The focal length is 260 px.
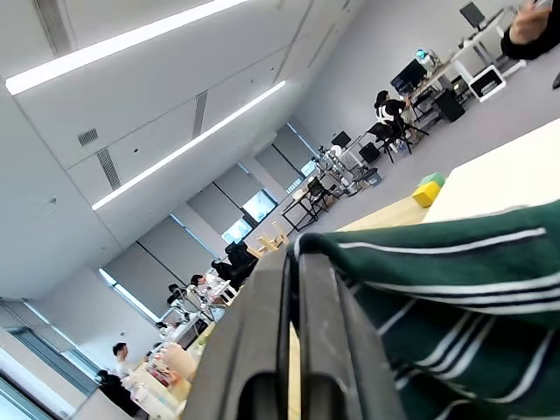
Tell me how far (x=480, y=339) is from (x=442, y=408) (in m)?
0.03

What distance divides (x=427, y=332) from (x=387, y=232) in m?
0.03

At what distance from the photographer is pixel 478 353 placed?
6.5 cm

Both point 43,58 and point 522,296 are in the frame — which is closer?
point 522,296

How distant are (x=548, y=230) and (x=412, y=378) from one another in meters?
0.05

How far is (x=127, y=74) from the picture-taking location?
2258 mm

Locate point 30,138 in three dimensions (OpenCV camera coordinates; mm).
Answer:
(-2044, -721, 2089)

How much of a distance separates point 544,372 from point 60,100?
2856mm

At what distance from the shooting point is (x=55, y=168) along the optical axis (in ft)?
8.10

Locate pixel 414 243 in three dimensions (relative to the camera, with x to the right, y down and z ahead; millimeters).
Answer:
(35, 4, 72)

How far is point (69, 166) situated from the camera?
2.58 meters

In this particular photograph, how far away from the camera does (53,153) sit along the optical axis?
2343 millimetres

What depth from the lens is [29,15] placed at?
1491mm

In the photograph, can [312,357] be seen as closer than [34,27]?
Yes

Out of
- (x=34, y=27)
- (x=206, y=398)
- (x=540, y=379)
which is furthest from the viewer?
(x=34, y=27)

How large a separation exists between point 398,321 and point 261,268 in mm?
40

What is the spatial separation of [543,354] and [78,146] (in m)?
3.23

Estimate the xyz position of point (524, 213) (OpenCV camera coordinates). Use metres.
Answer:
(0.061, -0.004, 0.068)

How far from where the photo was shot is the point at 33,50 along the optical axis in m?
1.65

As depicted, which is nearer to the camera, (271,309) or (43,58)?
(271,309)

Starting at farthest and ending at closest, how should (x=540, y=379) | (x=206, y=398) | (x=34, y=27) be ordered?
(x=34, y=27) → (x=540, y=379) → (x=206, y=398)

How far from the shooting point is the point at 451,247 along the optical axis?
0.07 meters

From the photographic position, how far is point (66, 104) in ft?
6.85
